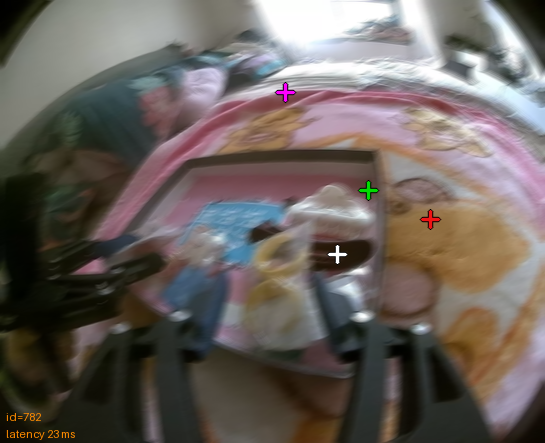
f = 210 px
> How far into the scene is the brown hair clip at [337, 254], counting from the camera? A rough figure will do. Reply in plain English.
Approximately 6 in.
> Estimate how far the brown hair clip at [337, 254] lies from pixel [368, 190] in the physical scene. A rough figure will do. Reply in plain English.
It's about 4 in.
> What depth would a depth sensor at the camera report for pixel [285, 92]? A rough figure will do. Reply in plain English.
I'd say 20 in.
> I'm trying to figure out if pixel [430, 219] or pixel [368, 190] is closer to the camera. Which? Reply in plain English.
Pixel [430, 219] is closest.
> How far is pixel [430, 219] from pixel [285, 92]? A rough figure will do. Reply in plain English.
~20 in
